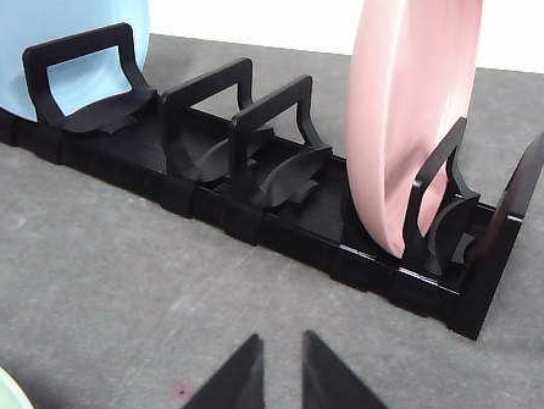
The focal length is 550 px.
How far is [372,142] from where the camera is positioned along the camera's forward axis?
0.24m

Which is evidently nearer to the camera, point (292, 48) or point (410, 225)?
point (410, 225)

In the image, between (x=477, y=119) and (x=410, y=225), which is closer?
(x=410, y=225)

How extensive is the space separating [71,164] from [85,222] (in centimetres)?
7.3

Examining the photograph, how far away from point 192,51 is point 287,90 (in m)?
0.32

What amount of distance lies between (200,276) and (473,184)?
246mm

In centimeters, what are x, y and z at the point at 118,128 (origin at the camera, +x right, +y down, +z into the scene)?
(-12.1, -6.0, 44.2)

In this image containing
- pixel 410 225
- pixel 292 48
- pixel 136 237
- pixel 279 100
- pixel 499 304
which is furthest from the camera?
pixel 292 48

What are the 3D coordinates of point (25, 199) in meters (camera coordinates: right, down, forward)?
(-0.162, -0.003, 0.367)

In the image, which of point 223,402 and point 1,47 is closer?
point 223,402

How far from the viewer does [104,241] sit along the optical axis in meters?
0.34

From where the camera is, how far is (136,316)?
0.942 ft

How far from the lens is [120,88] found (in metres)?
0.48

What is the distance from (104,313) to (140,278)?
0.03m

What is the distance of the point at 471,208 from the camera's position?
1.209ft

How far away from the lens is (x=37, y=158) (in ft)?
1.36

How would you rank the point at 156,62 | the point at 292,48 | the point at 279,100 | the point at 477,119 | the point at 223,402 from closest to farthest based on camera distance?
1. the point at 223,402
2. the point at 279,100
3. the point at 477,119
4. the point at 156,62
5. the point at 292,48

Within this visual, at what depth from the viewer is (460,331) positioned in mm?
296

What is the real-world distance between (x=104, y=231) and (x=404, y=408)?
205 mm

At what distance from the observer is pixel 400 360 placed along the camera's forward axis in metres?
0.28

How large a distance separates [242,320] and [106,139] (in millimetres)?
213

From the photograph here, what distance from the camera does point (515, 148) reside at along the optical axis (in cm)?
50.7

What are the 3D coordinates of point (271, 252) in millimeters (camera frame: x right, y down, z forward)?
(0, 30, 344)
